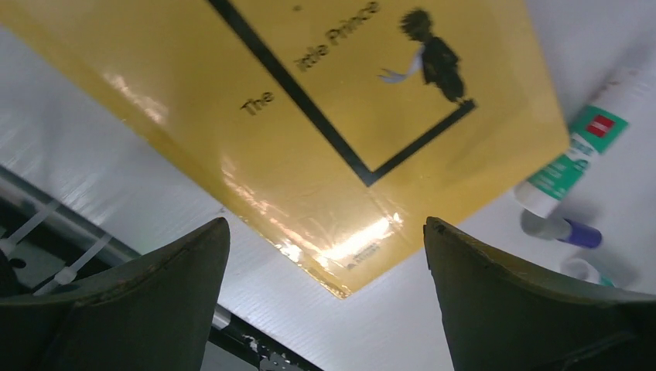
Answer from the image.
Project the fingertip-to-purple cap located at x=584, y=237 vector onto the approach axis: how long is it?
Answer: around 2.5 centimetres
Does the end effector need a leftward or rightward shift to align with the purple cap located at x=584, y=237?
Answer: right
